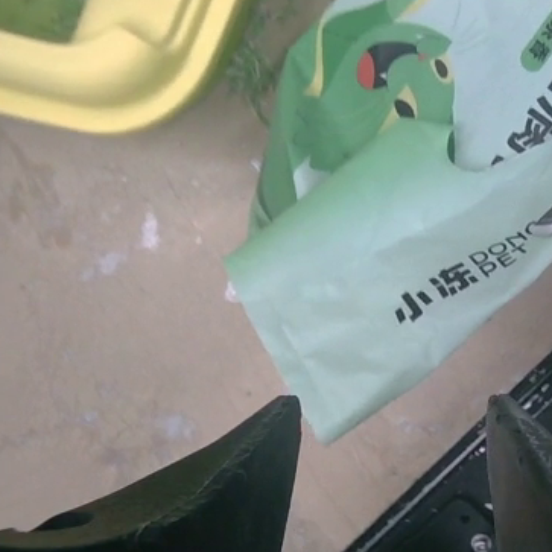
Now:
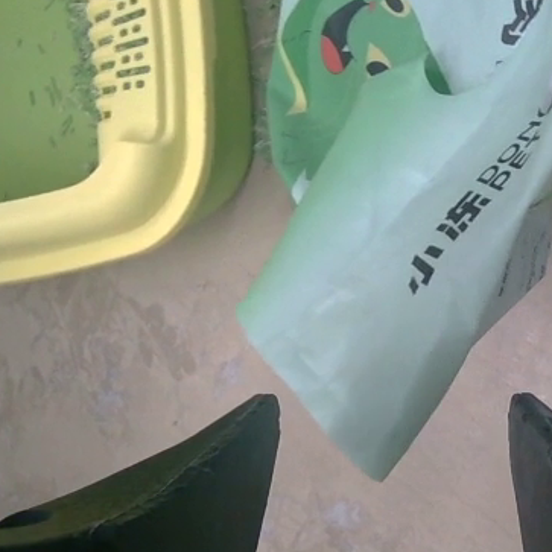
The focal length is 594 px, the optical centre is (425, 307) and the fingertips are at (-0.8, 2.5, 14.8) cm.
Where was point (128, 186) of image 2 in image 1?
[109, 72]
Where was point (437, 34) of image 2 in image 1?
[463, 111]
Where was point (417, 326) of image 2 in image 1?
[394, 347]
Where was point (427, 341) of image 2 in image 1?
[400, 362]
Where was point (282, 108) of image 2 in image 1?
[299, 84]
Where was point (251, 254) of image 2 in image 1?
[179, 165]
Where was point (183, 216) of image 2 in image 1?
[151, 122]
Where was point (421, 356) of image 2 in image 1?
[392, 372]
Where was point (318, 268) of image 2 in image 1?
[313, 260]
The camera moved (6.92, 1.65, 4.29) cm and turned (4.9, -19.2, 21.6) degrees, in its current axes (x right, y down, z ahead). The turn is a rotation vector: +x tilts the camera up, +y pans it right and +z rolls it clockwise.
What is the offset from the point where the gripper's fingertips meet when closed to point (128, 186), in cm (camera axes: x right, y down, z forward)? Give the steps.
In image 1: (109, 72)
Lens distortion: small
Without the rotation = (109, 72) rotated by (-4.9, 19.2, -21.6) degrees = (289, 232)
Shift in x = 289 − 128 = 161 px
Pixels from centre = 289 − 425 = -136 px
Depth = (focal length × move right − pixels from centre × move ahead) ÷ shift = (594 × 6.92 − (-136) × 4.29) ÷ 161 = (4110.48 − (-583.44)) ÷ 161 = 4693.92 ÷ 161 = 29.2 cm
Right of the camera ≈ -14.8 cm
Down from the camera ≈ -6.0 cm
Offset = (right, down, depth) − fingertips = (-14.8, -6.0, 29.2) − (-0.8, 2.5, 14.8) = (-14.0, -8.5, 14.4) cm
Is that point where the fingertips would close? no
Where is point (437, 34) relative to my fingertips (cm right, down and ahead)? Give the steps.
In image 1: (463, 111)
Lens distortion: small
Without the rotation = (463, 111) rotated by (-4.9, 19.2, -21.6) degrees = (595, 117)
Shift in x = 595 − 437 = 158 px
Pixels from centre = 595 − 425 = 170 px
Depth = (focal length × move right − pixels from centre × move ahead) ÷ shift = (594 × 6.92 − 170 × 4.29) ÷ 158 = (4110.48 − 729.3) ÷ 158 = 3381.18 ÷ 158 = 21.4 cm
Right of the camera = (x − centre x) × depth ÷ focal length = (437 − 425) × 21.4 ÷ 594 = 0.4 cm
Down from the camera = (y − centre y) × depth ÷ focal length = (34 − 307) × 21.4 ÷ 594 = -9.8 cm
Offset = (right, down, depth) − fingertips = (0.4, -9.8, 21.4) − (-0.8, 2.5, 14.8) = (1.2, -12.3, 6.6) cm
Is that point where the fingertips would close? no
